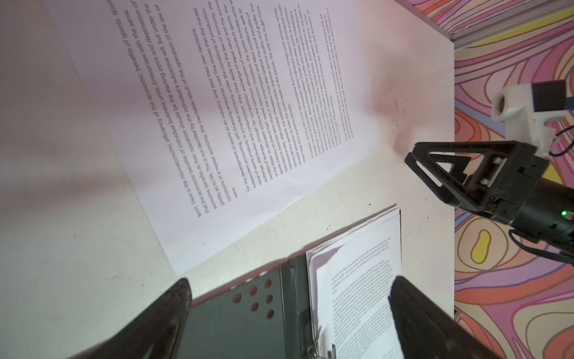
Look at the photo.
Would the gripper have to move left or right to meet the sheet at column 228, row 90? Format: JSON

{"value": "left"}

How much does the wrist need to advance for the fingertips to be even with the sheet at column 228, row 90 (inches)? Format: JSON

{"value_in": 4.8}

